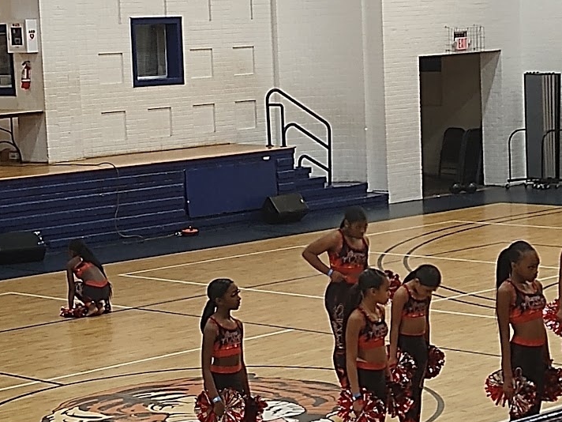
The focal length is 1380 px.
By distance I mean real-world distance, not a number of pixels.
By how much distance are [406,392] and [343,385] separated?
3.56 feet

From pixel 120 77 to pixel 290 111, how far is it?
3.41 meters

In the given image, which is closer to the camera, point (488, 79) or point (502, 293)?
point (502, 293)

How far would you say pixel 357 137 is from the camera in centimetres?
2346

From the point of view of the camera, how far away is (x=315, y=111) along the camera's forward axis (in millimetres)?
23740

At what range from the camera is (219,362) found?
758cm

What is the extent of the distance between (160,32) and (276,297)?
842 cm

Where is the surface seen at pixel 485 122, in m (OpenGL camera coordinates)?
(3.79, 1.65, -25.63)

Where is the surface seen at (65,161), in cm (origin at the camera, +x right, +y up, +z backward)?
(-325, 74, -2098)

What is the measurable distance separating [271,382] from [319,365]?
0.72 m

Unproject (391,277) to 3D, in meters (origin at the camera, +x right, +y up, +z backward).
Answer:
(0.70, -0.42, -8.77)

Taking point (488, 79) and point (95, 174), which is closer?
point (95, 174)

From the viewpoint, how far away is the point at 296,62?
2360cm

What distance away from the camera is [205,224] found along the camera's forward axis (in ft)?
68.8

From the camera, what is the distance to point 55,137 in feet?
68.6

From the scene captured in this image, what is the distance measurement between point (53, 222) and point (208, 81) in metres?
4.51

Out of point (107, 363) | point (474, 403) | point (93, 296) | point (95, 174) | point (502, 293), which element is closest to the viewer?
point (502, 293)

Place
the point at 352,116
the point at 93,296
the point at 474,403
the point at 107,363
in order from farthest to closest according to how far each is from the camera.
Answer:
the point at 352,116
the point at 93,296
the point at 107,363
the point at 474,403

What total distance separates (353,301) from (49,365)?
198 inches

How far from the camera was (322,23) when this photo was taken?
23514mm

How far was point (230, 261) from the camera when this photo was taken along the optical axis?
17.9 m

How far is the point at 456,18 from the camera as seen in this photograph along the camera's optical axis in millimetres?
24306

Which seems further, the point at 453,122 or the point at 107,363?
the point at 453,122
